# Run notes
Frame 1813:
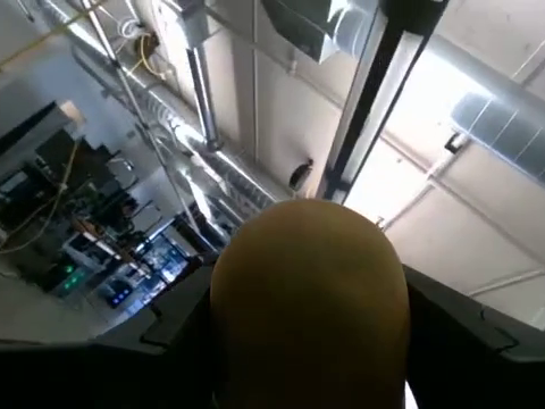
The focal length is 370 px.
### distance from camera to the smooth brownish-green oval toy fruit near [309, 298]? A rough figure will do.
Close to 7 cm.

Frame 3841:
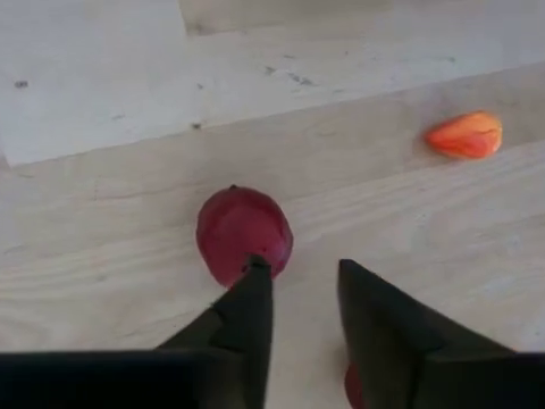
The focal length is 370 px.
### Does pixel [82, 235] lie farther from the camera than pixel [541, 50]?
no

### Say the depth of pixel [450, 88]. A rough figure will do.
Depth: 22 cm.

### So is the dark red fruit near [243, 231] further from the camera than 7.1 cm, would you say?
yes

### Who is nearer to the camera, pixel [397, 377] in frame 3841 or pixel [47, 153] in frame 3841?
That's pixel [397, 377] in frame 3841.

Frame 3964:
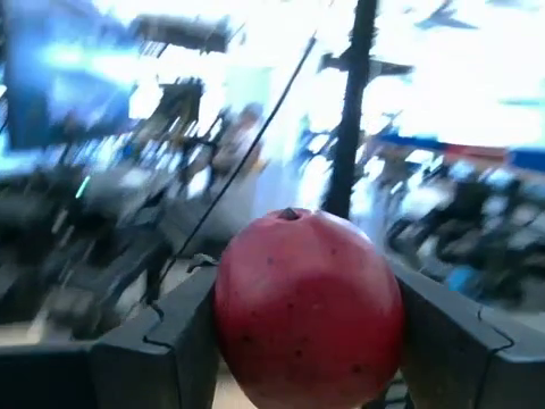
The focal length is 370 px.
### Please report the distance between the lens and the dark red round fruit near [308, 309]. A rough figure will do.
Looks like 7 cm.

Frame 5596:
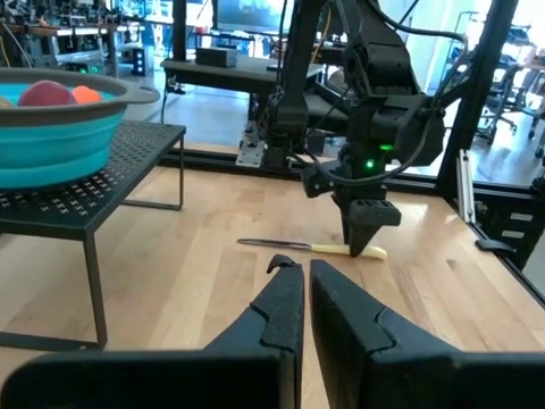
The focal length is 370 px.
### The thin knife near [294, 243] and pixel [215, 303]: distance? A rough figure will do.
About 17 cm apart.

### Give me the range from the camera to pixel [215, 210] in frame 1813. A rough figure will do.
It's 548 cm away.

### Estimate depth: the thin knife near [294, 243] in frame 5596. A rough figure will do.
Looks like 54 cm.

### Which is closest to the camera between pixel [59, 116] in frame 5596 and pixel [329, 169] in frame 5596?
The nearer one is pixel [59, 116] in frame 5596.

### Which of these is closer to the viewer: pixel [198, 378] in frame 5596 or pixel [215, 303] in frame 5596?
Pixel [198, 378] in frame 5596.

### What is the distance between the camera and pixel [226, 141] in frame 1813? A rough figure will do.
Depth: 474 cm.

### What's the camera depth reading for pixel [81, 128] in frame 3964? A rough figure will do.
Maybe 105 cm.

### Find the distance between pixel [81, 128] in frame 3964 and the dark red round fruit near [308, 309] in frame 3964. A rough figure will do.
About 115 cm.

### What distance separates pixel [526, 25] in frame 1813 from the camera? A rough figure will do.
I'd estimate 171 cm.

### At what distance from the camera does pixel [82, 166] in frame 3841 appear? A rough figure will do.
18 cm or so.

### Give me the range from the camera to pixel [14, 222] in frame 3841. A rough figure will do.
Approximately 17 cm.

